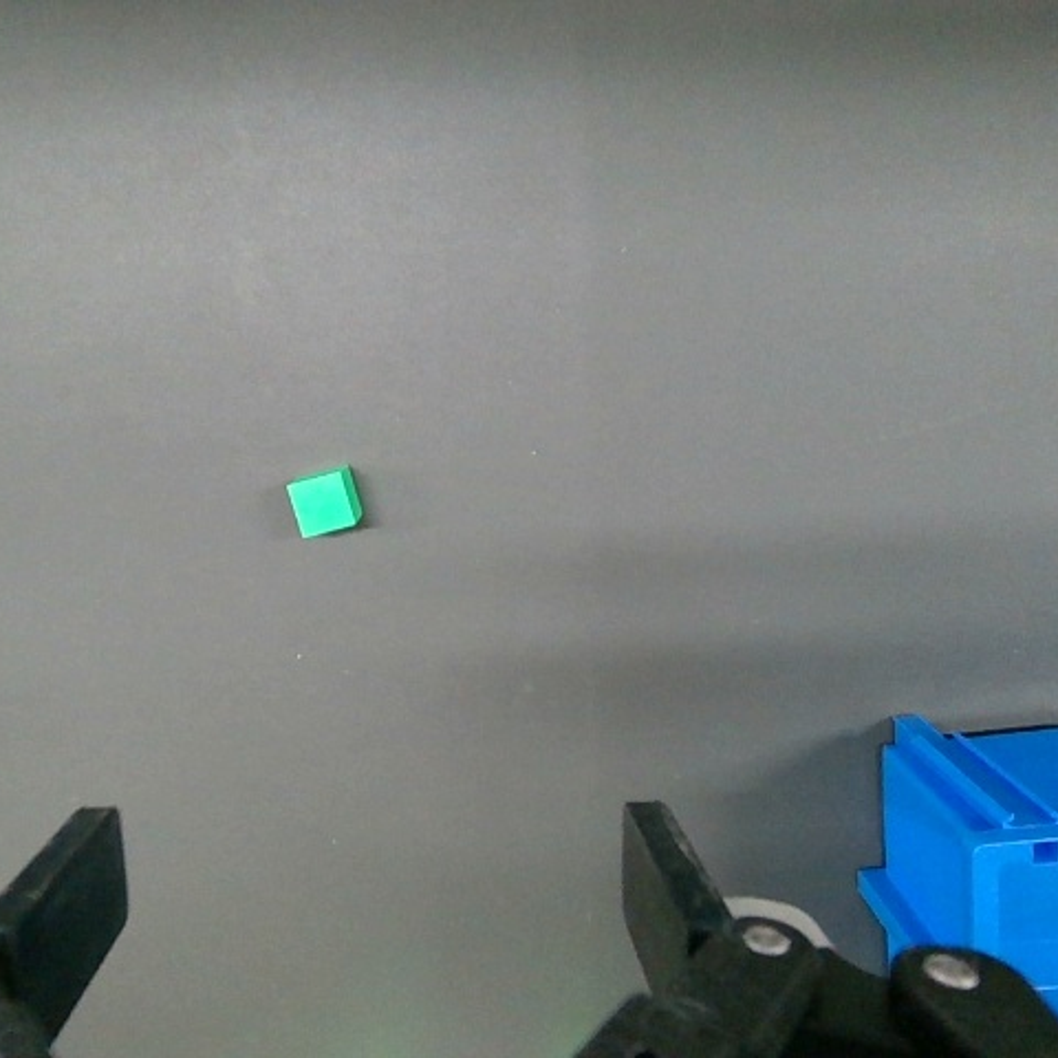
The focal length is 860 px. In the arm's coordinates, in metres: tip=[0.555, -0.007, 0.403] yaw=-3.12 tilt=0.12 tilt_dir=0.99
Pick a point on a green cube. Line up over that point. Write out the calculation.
Green cube: pixel (322, 497)
Going straight down, the gripper lands at: (457, 517)
Error right in the image: about -0.083 m
Error up in the image: about 0.019 m
Image right, in the arm's axes = (cos(yaw), sin(yaw)) = (cos(-3.12), sin(-3.12)) = (-1.000, -0.022)
Image up, in the arm's axes = (-sin(yaw), cos(yaw)) = (0.022, -1.000)
Move = error right * image right + error up * image up = -0.083 * (-1.000, -0.022) + 0.019 * (0.022, -1.000) = (0.083, -0.017) m
Goal = tip + move = (0.555, -0.007) + (0.083, -0.017) = (0.638, -0.024) m
Length of the move = sqrt(0.083^2 + (-0.017)^2) = 0.085 m
Lined up to begin with (within 0.02 m)? 0.085 >= 0.02, so no
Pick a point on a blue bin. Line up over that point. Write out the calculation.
Blue bin: pixel (1003, 821)
Going straight down, the gripper lands at: (457, 517)
Error right in the image: about 0.296 m
Error up in the image: about -0.147 m
Image right, in the arm's axes = (cos(yaw), sin(yaw)) = (cos(-3.12), sin(-3.12)) = (-1.000, -0.022)
Image up, in the arm's axes = (-sin(yaw), cos(yaw)) = (0.022, -1.000)
Move = error right * image right + error up * image up = 0.296 * (-1.000, -0.022) + (-0.147) * (0.022, -1.000) = (-0.299, 0.140) m
Goal = tip + move = (0.555, -0.007) + (-0.299, 0.140) = (0.256, 0.133) m
Length of the move = sqrt((-0.299)^2 + 0.140^2) = 0.330 m
Lined up to begin with (within 0.02 m)? 0.330 >= 0.02, so no
